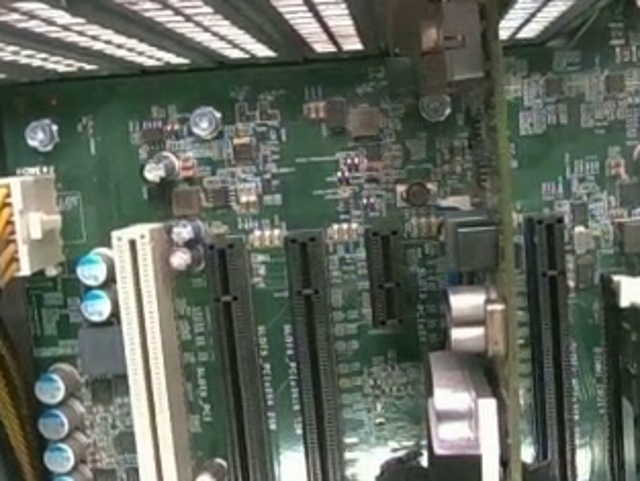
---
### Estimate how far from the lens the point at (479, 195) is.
I'd estimate 20.5 cm.

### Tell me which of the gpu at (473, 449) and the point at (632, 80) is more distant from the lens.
The point at (632, 80) is the farther one.

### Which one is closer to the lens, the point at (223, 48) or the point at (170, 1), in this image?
That would be the point at (170, 1).

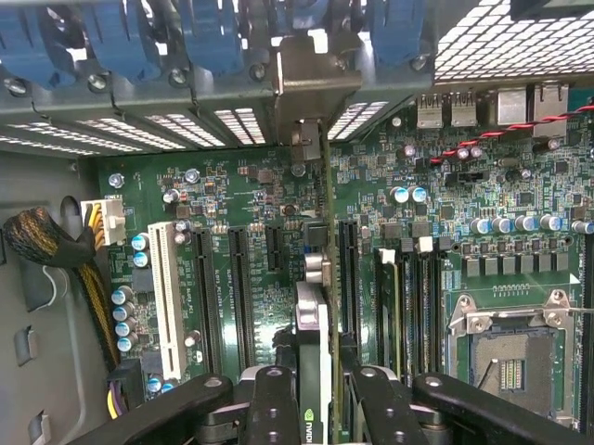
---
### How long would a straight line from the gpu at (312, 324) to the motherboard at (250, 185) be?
Just about 9.8 cm.

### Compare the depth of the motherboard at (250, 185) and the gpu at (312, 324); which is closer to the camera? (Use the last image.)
The gpu sits closer.

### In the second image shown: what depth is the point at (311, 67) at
Looks like 9.3 cm.

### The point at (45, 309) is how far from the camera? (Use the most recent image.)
16.3 cm from the camera.

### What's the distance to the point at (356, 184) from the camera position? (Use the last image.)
20.5 cm from the camera.

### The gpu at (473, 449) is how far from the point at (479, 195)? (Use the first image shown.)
Roughly 9.5 cm in a straight line.

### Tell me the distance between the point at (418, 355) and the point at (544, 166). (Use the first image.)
Approximately 6.0 cm.

